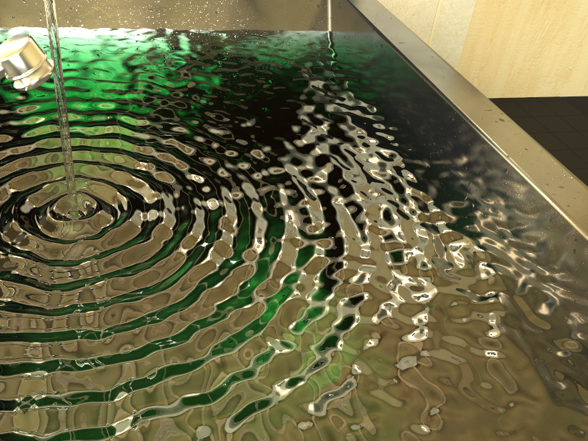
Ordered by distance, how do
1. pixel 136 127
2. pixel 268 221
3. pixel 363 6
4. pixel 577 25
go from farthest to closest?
pixel 577 25
pixel 363 6
pixel 136 127
pixel 268 221

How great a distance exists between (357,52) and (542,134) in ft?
5.22

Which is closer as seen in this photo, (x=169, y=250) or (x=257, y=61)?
(x=169, y=250)

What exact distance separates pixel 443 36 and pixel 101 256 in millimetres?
1956

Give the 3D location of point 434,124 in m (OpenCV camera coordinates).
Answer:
(0.29, -0.20, 1.30)

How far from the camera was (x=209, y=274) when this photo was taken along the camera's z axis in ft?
3.04

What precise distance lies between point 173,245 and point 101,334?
0.20 meters

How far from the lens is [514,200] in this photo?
1064 millimetres

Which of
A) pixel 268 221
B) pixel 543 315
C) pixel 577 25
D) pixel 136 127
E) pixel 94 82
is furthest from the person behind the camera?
pixel 577 25

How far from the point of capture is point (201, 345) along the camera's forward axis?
2.67 ft

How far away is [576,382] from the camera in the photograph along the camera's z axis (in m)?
0.83

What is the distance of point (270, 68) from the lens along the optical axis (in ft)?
5.09

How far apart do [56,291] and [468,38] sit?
2.53m

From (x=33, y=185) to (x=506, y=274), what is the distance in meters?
0.79

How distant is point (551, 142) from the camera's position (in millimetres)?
2839

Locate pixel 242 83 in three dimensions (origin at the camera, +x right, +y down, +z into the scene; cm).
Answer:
(-12, -31, 146)

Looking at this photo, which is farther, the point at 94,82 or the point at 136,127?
the point at 94,82

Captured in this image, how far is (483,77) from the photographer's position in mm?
3074

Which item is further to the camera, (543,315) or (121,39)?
(121,39)

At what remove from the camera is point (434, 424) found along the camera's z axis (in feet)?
2.47

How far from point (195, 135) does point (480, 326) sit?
2.15 ft

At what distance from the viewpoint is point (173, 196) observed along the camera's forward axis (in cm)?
108

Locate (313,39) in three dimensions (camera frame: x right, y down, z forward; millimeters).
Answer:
(53, -495, 1741)
